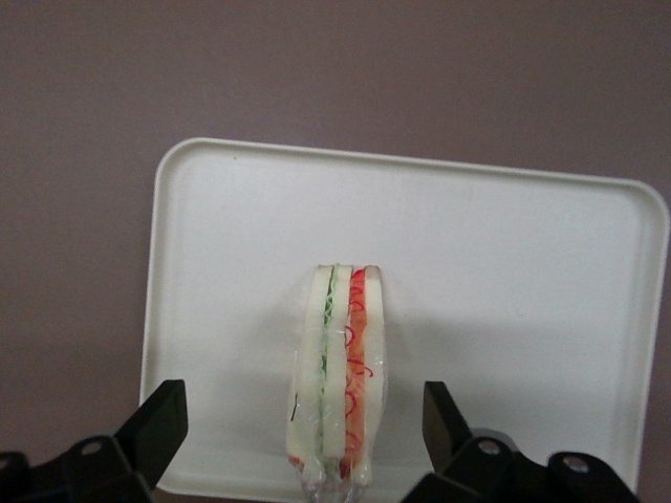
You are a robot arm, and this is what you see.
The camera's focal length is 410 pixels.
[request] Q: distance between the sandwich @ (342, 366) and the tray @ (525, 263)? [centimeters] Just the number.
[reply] 16.5
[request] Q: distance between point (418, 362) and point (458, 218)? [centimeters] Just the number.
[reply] 11.4
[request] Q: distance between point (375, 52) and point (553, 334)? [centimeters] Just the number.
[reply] 25.3
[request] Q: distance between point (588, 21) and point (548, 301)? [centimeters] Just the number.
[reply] 21.2
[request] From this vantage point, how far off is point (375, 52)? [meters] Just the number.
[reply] 0.303
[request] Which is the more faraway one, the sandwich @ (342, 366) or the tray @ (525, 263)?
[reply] tray
